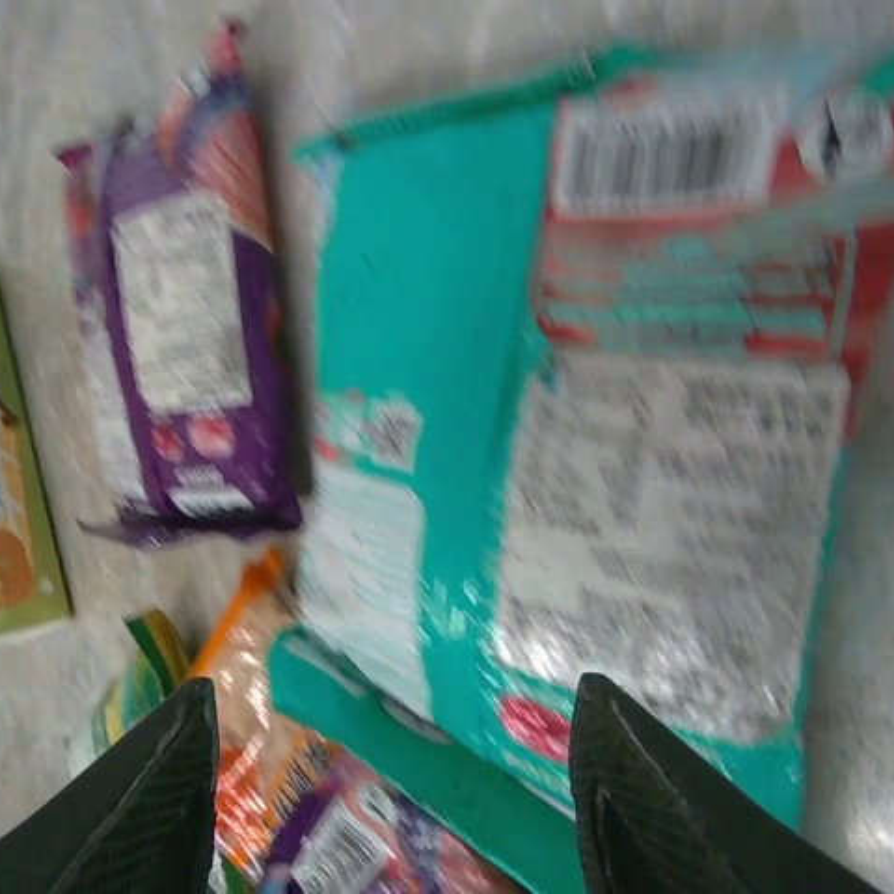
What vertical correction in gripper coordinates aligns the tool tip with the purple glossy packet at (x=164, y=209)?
It's 4 cm up in the gripper's frame.
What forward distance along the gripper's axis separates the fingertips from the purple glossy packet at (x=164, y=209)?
15 cm along the approach axis.
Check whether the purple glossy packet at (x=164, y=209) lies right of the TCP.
No
